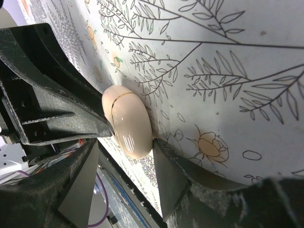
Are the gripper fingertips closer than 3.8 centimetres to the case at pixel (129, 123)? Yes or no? Yes
